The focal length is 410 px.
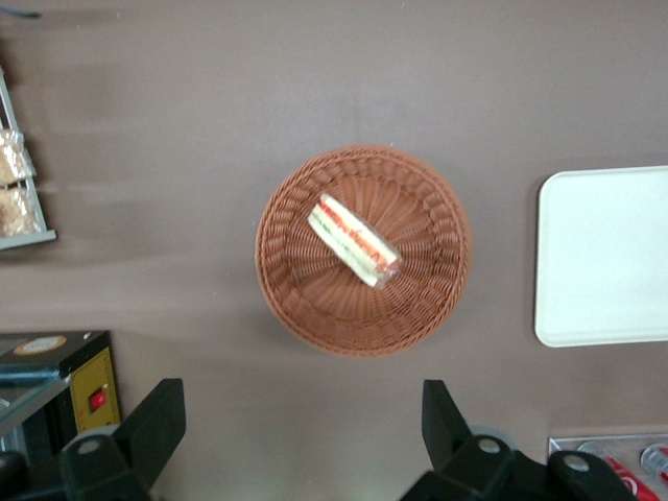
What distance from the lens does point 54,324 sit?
630 mm

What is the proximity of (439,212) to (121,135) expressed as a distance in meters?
0.466

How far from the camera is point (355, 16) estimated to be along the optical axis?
0.546 metres

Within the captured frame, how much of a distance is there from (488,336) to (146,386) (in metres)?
0.551

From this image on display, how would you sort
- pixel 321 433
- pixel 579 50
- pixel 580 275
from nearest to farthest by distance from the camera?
pixel 579 50 → pixel 580 275 → pixel 321 433

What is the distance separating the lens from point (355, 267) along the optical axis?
500 mm

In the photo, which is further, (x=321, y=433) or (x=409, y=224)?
(x=321, y=433)

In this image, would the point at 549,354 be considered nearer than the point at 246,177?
No

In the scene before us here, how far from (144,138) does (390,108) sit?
13.94 inches

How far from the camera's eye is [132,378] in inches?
25.44

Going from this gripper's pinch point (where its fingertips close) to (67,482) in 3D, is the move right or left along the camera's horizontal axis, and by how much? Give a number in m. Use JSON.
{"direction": "left", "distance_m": 0.050}

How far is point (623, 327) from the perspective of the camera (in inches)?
24.58

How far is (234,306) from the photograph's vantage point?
0.623 m

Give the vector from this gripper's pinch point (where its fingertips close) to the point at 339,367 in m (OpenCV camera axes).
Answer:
(0.017, 0.125, 0.478)

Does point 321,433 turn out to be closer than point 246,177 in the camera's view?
No

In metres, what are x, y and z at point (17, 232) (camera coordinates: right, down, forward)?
(-0.447, -0.033, 0.563)

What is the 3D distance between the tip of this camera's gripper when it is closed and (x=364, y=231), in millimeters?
357

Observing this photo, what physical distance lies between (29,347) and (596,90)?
0.879 meters

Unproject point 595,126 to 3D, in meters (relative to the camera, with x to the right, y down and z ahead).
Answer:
(0.367, -0.184, 0.571)

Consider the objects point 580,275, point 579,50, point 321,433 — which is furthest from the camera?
point 321,433

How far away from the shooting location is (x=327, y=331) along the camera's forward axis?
0.594 metres

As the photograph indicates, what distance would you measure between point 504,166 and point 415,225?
154mm

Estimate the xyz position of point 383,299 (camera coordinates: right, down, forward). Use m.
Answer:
(0.070, 0.065, 0.608)

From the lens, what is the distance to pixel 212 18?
548 millimetres

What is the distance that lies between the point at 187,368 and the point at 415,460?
1.328 feet

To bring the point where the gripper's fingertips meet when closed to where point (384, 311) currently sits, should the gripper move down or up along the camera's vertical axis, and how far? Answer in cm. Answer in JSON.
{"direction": "down", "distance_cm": 3.1}

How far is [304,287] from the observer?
60.6cm
